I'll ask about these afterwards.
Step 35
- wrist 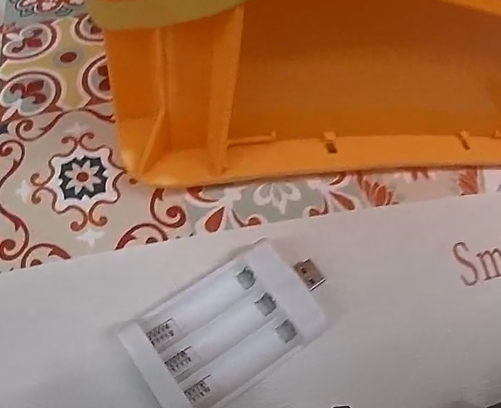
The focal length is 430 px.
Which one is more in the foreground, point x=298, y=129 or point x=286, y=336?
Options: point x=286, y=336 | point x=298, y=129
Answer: point x=286, y=336
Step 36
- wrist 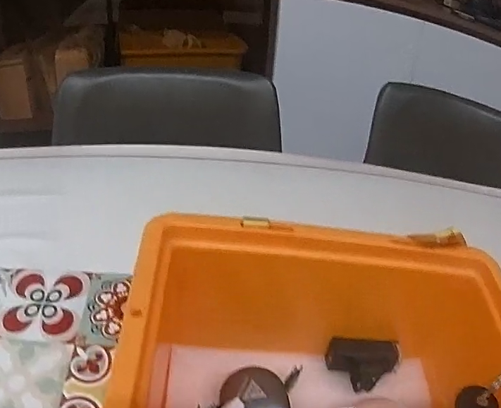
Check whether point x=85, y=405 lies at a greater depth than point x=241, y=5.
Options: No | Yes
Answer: No
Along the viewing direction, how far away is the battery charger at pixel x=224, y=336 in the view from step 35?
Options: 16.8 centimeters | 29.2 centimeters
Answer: 16.8 centimeters
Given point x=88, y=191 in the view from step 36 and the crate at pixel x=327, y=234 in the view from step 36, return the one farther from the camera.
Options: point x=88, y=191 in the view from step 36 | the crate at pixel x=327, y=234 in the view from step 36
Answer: point x=88, y=191 in the view from step 36
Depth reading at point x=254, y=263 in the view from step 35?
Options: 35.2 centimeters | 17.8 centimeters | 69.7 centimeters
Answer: 17.8 centimeters
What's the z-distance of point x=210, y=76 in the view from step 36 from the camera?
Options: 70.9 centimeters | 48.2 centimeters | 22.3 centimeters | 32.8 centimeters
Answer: 70.9 centimeters
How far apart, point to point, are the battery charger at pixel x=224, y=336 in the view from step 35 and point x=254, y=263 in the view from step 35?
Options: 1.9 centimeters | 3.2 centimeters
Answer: 3.2 centimeters
